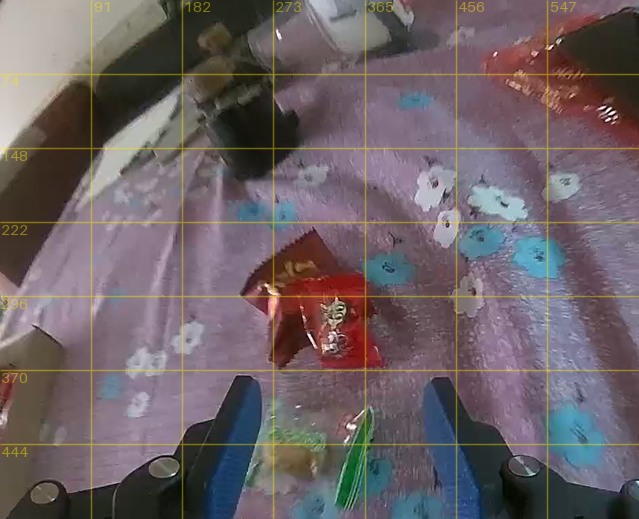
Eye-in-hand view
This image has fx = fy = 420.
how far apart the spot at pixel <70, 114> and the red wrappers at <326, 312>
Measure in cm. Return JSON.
{"answer_cm": 185.7}

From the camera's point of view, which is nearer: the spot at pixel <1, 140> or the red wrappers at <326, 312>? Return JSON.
{"answer": "red wrappers at <326, 312>"}

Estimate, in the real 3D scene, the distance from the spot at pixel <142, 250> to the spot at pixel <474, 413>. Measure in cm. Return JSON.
{"answer_cm": 30.5}

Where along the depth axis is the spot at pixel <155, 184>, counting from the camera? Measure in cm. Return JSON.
{"answer_cm": 44.2}

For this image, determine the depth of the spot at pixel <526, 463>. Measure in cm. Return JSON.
{"answer_cm": 7.1}

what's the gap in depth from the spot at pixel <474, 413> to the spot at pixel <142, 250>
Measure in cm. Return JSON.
{"answer_cm": 21.3}

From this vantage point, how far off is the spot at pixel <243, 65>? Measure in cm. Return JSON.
{"answer_cm": 37.4}

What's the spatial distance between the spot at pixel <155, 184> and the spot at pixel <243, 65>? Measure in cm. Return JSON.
{"answer_cm": 16.5}

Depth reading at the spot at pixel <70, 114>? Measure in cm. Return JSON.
{"answer_cm": 152.6}

